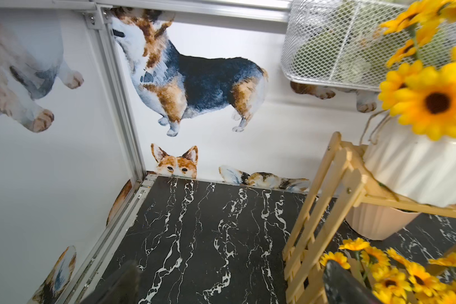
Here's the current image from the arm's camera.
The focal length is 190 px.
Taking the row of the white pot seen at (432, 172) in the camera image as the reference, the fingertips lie below it.
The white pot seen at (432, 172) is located 19.4 cm from the end effector's fingertips.
